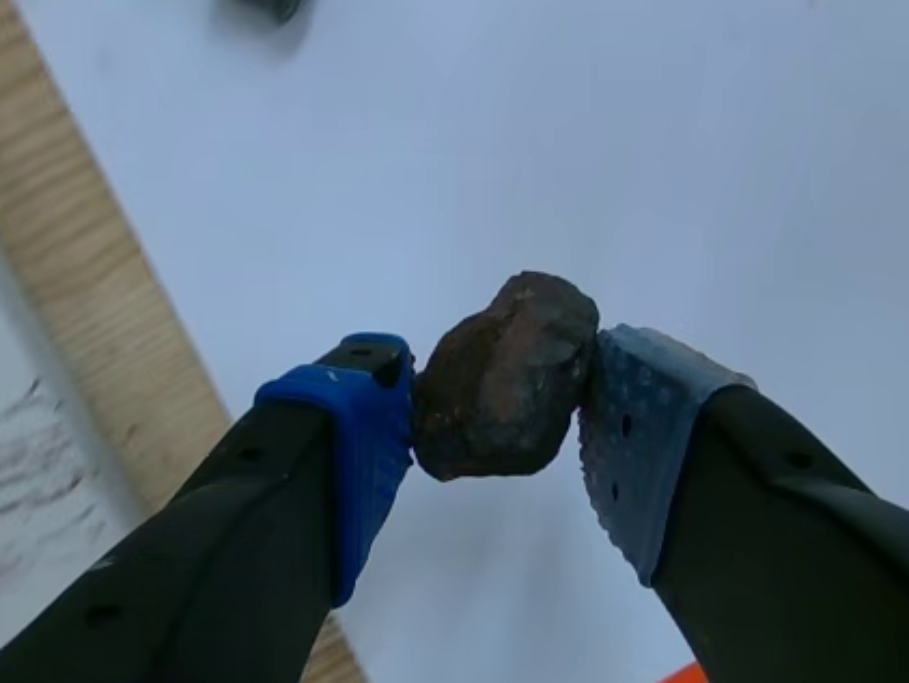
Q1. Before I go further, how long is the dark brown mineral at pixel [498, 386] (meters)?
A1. Taking its longest dimension, the dark brown mineral at pixel [498, 386] measures about 0.036 meters.

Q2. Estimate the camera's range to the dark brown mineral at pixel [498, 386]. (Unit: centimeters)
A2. The dark brown mineral at pixel [498, 386] has a depth from the camera of 12.7 centimeters.

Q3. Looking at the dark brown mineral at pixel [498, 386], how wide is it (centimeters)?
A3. The width across the dark brown mineral at pixel [498, 386] works out to 2.4 centimeters.

